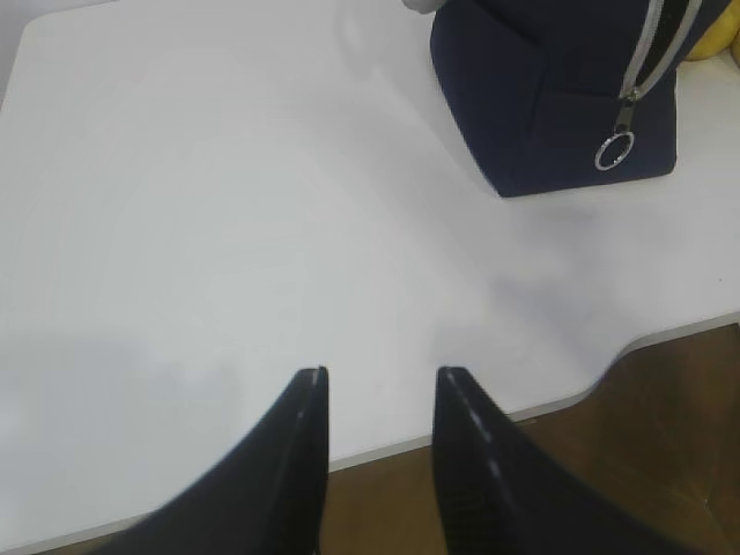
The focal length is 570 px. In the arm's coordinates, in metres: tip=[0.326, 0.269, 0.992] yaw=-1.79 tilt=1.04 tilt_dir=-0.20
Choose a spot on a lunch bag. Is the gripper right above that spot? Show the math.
Lunch bag: at (544, 104)
Where the gripper would land: below the image
Offset right in the image ≈ 0.107 m
Offset up in the image ≈ 0.268 m
Image right, in the arm's axes = (cos(yaw), sin(yaw)) = (cos(-1.79), sin(-1.79)) = (-0.217, -0.976)
Image up, in the arm's axes = (-sin(yaw), cos(yaw)) = (0.976, -0.217)
Move = offset right × image right + offset up × image up = 0.107 × (-0.217, -0.976) + 0.268 × (0.976, -0.217) = (0.238, -0.163) m
Goal = tip + move = (0.326, 0.269) + (0.238, -0.163) = (0.564, 0.106) m
Length of the move = √(0.238² + (-0.163)²) = 0.288 m
Lined up (within 0.02 m)? 0.288 ≥ 0.02, so no
